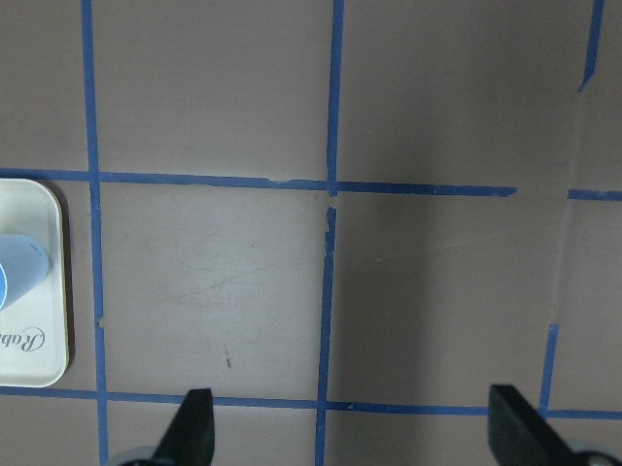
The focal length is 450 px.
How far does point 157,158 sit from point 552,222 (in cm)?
40.5

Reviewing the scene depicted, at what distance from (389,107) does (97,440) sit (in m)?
0.48

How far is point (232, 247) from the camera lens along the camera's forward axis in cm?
46.7

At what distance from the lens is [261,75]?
43.9 cm

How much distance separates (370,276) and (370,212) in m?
0.07

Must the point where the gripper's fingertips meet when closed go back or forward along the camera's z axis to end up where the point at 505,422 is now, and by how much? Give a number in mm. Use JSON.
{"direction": "back", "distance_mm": 28}

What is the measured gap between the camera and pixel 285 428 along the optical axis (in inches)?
19.69

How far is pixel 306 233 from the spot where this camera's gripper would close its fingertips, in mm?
310

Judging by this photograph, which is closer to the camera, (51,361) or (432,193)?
(432,193)

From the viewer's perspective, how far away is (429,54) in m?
0.43

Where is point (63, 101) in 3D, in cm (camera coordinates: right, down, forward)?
(-24.7, -13.2, 44.5)

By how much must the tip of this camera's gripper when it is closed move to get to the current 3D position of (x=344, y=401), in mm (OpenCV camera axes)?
(21, 125, 334)

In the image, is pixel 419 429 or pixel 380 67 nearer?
pixel 380 67

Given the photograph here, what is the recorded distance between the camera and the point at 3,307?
0.40 m

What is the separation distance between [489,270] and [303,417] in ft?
0.84

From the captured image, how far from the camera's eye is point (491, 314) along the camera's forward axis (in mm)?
476

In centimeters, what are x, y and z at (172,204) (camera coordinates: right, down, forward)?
(-14.4, -3.1, 46.1)

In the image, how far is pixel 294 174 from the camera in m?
0.45

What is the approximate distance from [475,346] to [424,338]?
56 mm

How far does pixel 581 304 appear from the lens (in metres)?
0.47

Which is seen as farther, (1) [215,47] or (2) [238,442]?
(2) [238,442]

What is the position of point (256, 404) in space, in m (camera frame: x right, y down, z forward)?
(-0.063, 0.187, 0.496)

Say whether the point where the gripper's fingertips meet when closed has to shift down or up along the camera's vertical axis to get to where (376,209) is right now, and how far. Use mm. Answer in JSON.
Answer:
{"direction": "up", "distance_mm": 84}

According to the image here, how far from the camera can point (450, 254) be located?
0.47m

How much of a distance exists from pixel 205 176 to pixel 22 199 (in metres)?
0.19
